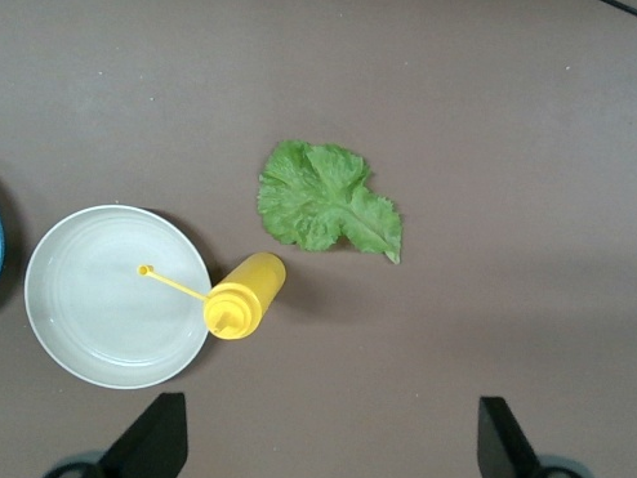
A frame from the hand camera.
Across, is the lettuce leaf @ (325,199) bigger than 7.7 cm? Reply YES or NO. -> YES.
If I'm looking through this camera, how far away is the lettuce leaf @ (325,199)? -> 52.3 cm from the camera.
